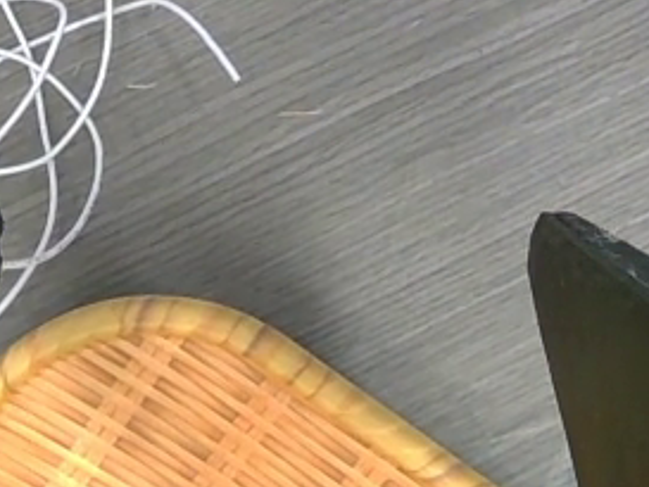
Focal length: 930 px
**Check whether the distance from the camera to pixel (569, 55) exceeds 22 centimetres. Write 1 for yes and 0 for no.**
1

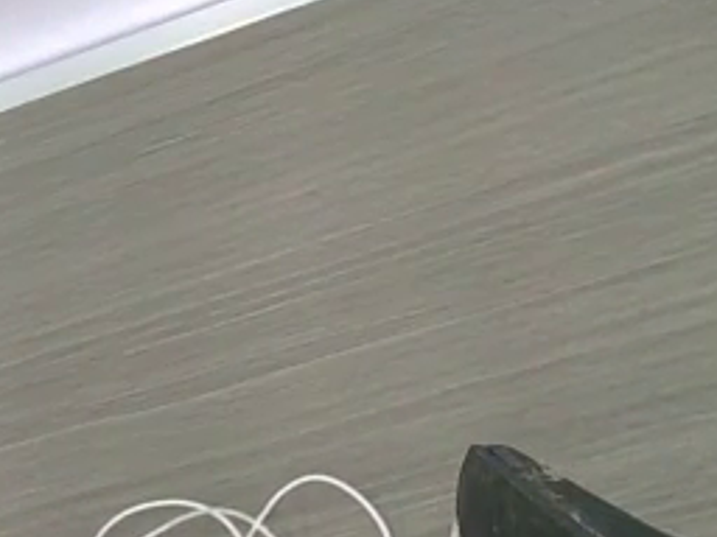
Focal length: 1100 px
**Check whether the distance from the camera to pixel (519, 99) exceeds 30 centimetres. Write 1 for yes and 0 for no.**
1

